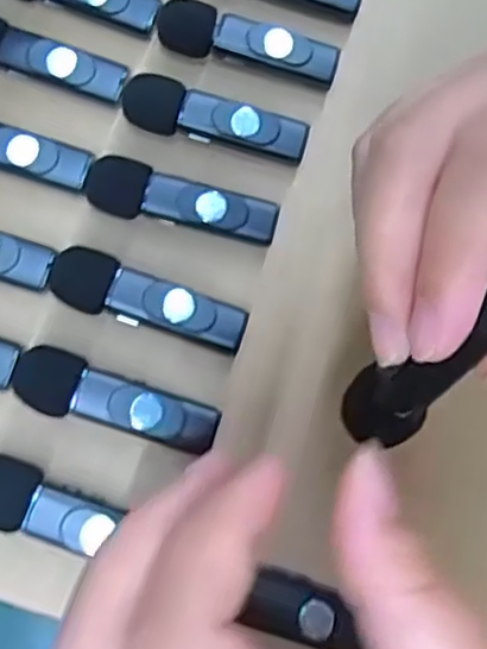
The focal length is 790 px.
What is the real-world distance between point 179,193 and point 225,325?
0.151 feet

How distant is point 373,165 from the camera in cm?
17.4

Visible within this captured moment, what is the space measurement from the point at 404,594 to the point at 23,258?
15.8 centimetres

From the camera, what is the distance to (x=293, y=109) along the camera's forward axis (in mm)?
284

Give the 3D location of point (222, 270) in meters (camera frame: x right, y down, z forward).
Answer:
(-0.007, -0.019, 0.269)

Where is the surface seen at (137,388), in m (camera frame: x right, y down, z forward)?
(-0.033, 0.018, 0.250)

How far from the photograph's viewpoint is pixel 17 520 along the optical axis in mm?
243

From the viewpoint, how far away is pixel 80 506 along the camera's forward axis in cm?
24.3

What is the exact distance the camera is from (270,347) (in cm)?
26.4

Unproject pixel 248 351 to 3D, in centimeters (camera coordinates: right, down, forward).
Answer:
(0.2, 0.8, 26.4)

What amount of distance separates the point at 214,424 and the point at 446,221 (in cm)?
12.0

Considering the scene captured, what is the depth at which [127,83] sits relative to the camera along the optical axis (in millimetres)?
265

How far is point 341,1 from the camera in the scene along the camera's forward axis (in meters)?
0.28

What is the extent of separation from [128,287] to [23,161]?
55 mm

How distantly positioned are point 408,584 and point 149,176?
15.6 cm

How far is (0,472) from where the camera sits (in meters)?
0.25

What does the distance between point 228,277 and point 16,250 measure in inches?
2.75

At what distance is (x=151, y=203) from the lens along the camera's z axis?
10.21 inches
